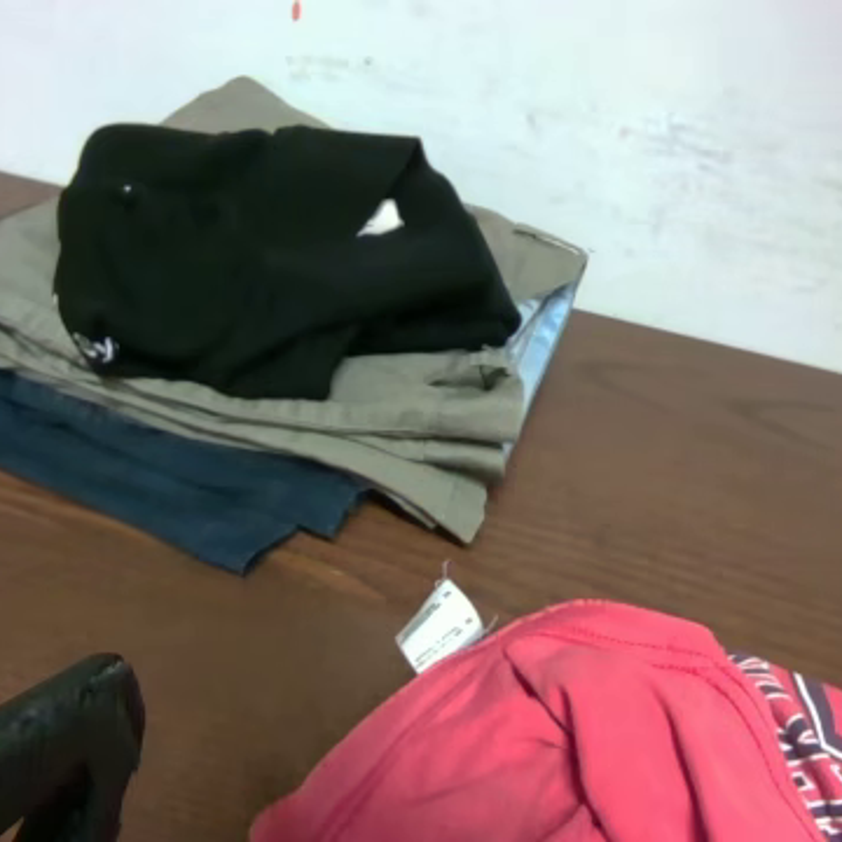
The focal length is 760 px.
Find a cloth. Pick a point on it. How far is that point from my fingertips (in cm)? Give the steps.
Where the fingertips would meet: pixel (496, 692), depth ≈ 9.5 cm
Cloth: pixel (225, 284), depth ≈ 33.0 cm
Ahead = object depth − fingertip depth = 33.0 − 9.5 = 23.5 cm
Right of the fingertips ≈ -12.0 cm
Down from the fingertips ≈ -9.4 cm
Straight-line distance = √(ahead² + right² + down²) = √(23.5² + (-12.0)² + (-9.4)²) = 28.0 cm
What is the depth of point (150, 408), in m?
0.32
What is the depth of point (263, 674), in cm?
27.5
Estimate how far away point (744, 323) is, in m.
0.60
